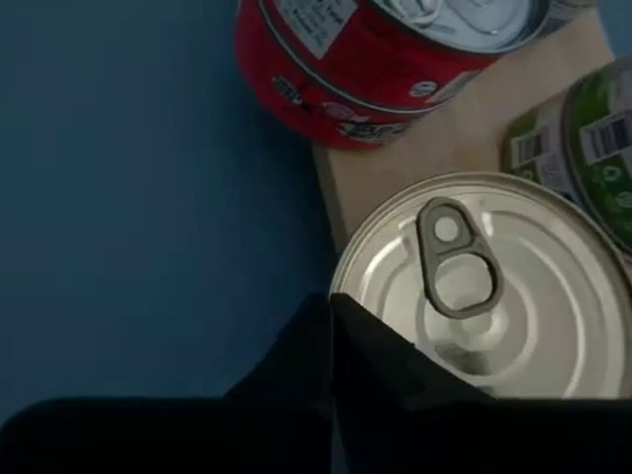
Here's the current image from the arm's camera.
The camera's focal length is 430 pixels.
How long would a straight line from pixel column 121, row 342 to the silver-lidded tin at column 485, row 290 be, in cm? Answer: 12.4 cm
20 cm — is pixel column 124, row 132 closer than that to the camera? (Y/N) Answer: Y
Pixel column 121, row 342 closer than 31 cm to the lens? (Y/N) Answer: Y
Checking: how far is the silver-lidded tin at column 485, row 290 from my camera right now, in cm? Answer: 12.9 cm
Give the depth of pixel column 346, row 99 relative to the camera. Answer in cm. Answer: 12.4 cm
Distance between pixel column 500, row 242 and pixel column 500, row 28 please
Answer in cm. Answer: 6.0 cm
closest to cam between pixel column 88, row 98 and pixel column 303, row 108? Answer: pixel column 303, row 108
Is the separation between pixel column 500, row 28 and the camera under 5 cm? (Y/N) Answer: N
